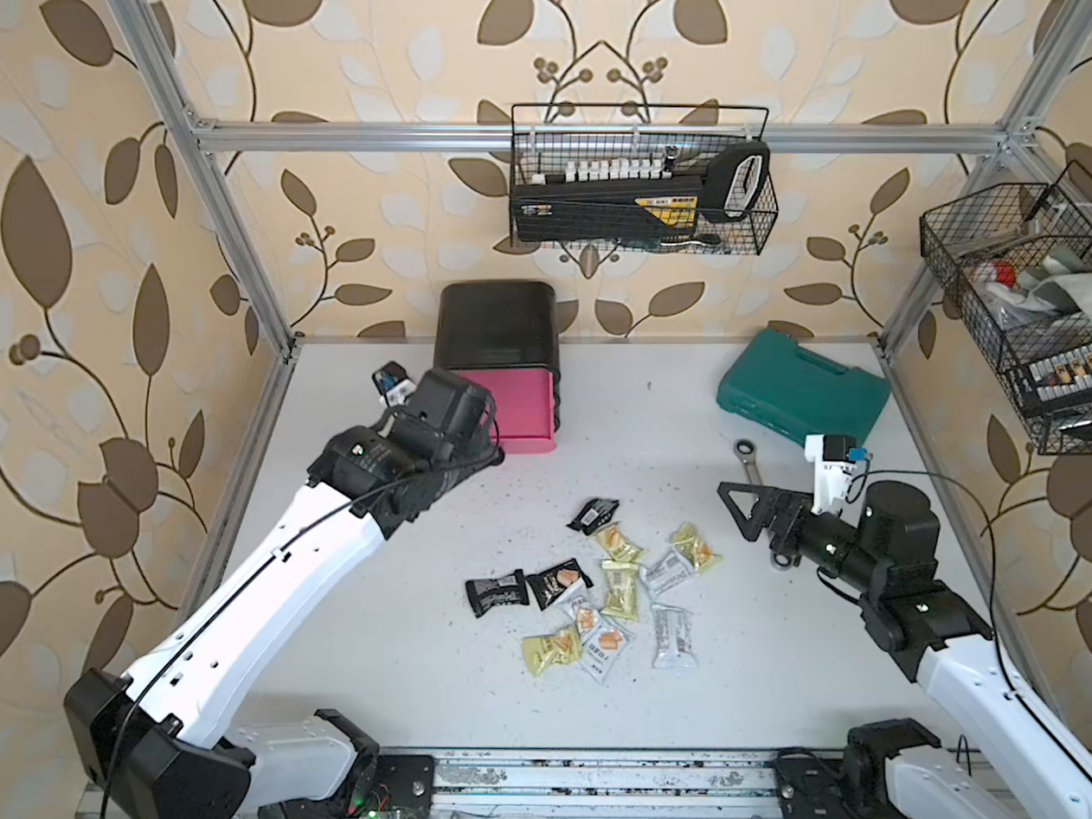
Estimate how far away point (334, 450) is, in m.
0.504
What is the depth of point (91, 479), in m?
0.765
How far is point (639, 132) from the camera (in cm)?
91.2
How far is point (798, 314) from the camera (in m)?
1.221
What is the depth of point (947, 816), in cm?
56.6
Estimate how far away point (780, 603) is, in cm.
90.6
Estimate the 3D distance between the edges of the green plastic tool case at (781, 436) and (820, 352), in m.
0.207
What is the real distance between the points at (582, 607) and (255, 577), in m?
0.520
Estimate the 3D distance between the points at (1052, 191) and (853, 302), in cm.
38.7
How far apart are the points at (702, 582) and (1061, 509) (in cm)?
49.3
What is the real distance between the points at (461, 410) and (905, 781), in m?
0.558
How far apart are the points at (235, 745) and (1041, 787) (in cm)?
59.4
